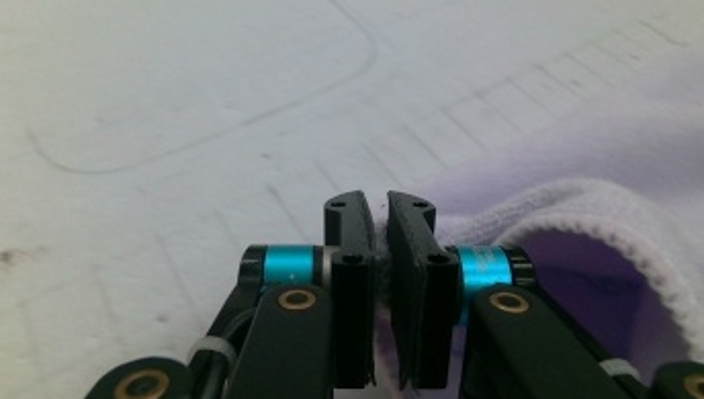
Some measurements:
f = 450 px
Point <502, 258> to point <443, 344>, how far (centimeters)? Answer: 2.0 centimeters
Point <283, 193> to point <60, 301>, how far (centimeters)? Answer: 7.3 centimeters
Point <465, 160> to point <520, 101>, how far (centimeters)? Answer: 4.7 centimeters
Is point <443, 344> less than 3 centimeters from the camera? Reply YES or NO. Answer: NO
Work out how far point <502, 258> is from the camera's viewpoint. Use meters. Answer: 0.085 meters
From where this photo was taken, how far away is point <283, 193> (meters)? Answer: 0.150 meters
